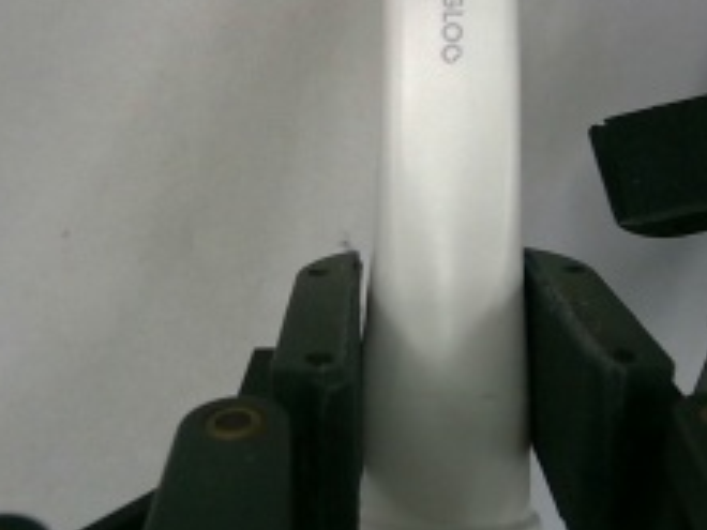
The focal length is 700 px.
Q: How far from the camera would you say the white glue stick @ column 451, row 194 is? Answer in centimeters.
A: The camera is 8.0 centimeters from the white glue stick @ column 451, row 194.
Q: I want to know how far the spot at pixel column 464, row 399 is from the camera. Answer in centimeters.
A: Looks like 7.7 centimeters.
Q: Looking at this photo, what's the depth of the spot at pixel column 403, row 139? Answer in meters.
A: Roughly 0.082 meters from the viewpoint.
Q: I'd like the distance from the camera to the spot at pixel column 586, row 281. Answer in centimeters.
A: Somewhere near 7.9 centimeters.
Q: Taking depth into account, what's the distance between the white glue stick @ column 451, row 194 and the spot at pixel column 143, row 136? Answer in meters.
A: Roughly 0.094 meters.
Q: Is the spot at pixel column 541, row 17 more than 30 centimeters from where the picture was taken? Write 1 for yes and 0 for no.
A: 0
